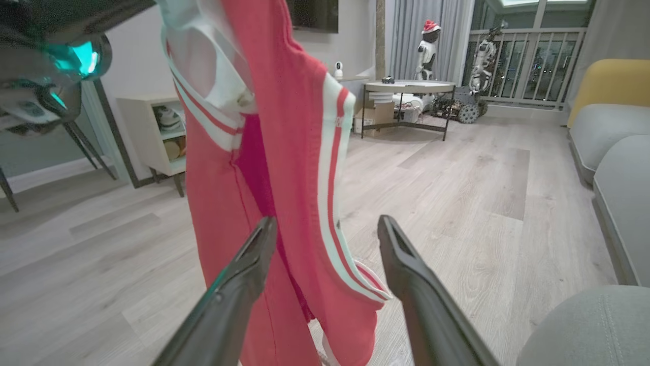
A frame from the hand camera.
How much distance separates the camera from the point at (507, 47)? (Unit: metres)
3.096 metres.
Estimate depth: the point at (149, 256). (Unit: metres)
0.958 metres.
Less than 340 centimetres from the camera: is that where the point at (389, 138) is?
Yes.
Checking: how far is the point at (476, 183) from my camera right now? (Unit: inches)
57.0 inches.
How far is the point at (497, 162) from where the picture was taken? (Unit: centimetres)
174.3 centimetres.
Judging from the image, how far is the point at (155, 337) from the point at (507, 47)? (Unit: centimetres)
419.9 centimetres.
